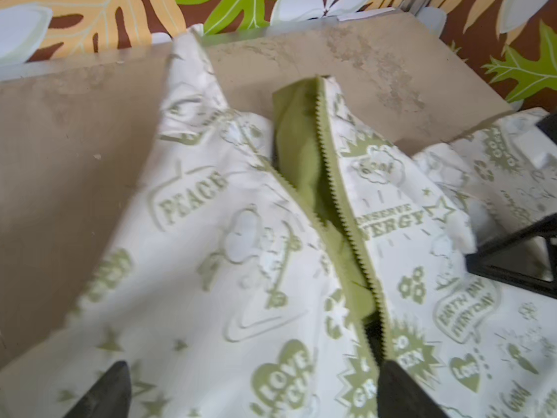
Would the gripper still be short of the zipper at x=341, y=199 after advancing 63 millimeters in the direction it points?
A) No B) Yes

B

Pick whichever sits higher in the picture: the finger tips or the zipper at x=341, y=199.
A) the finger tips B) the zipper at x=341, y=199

B

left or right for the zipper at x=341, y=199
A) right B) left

A

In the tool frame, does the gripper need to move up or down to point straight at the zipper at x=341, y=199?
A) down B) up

A

